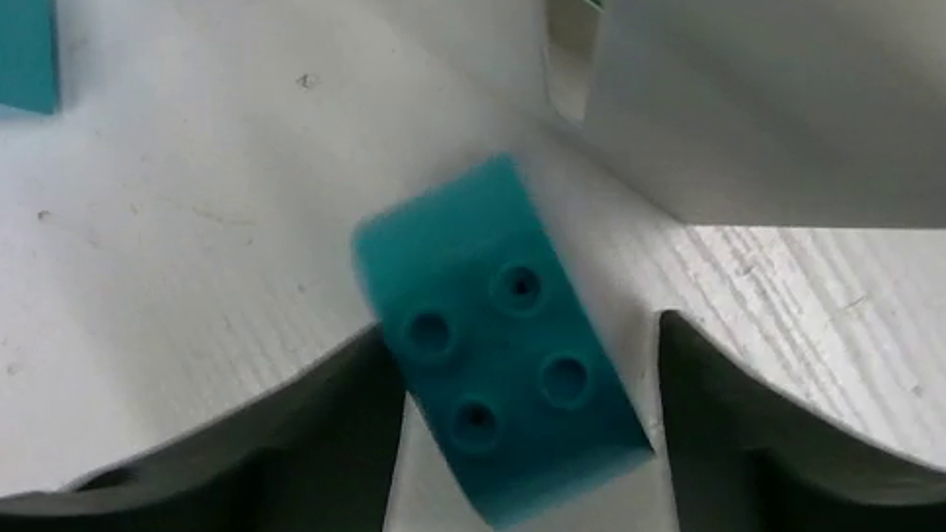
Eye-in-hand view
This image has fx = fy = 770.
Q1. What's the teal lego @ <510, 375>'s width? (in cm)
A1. 3.0

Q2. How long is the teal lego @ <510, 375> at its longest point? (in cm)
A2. 5.6

